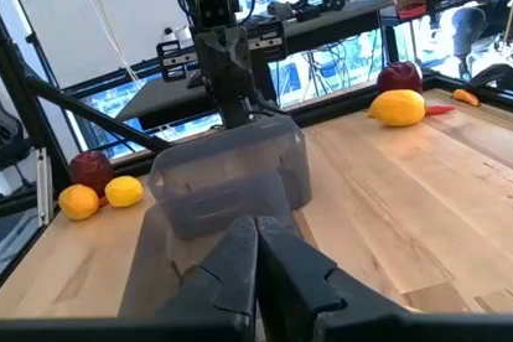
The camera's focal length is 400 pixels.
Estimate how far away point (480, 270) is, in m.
0.31
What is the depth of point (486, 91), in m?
0.61
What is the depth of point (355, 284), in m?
0.07
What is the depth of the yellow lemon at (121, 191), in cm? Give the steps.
True size ≈ 5.7 cm
Edges: (105, 191), (141, 191)
Size in pixels = 141 - 105 = 36 px
Depth = focal length * true size / size in pixels = 400 * 5.7 / 36 = 63.3 cm
